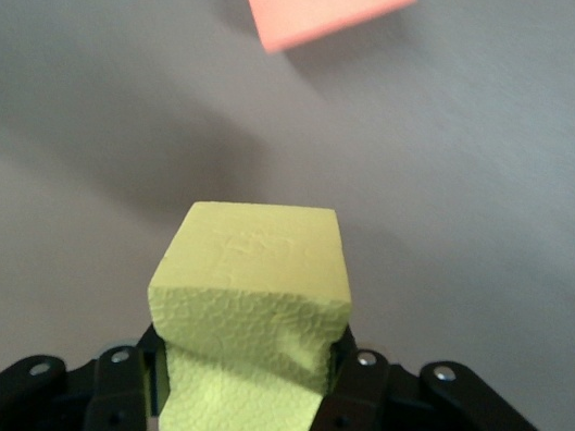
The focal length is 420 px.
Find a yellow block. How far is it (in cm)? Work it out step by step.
Pixel: (251, 305)
Endpoints: (152, 316), (348, 316)
Span in pixels = 348 - 152 = 196 px
True span ≈ 5.8 cm
Depth = focal length × true span / span in pixels = 420 × 5.8 / 196 = 12.4 cm
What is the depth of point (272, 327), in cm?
12.4
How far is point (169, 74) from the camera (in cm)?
23.4
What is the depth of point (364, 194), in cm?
24.8
